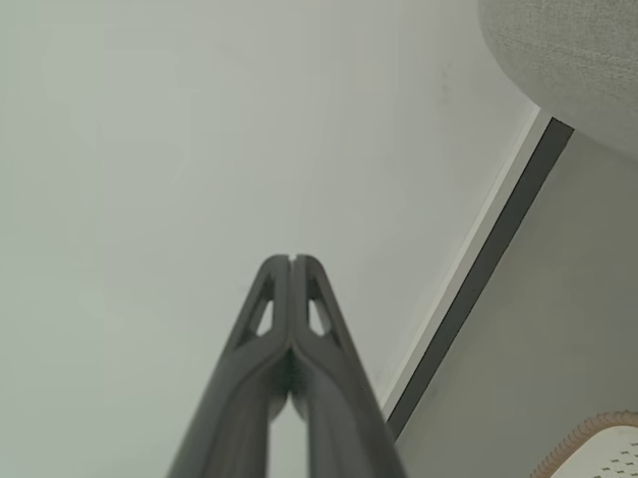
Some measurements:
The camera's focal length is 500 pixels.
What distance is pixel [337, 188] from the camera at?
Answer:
0.698 meters
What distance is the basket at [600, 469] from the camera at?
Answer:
0.452 meters
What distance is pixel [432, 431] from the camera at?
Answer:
0.872 meters
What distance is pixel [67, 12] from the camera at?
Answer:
0.541 meters
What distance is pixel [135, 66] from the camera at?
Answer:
0.580 meters
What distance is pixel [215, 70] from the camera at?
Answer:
0.596 meters
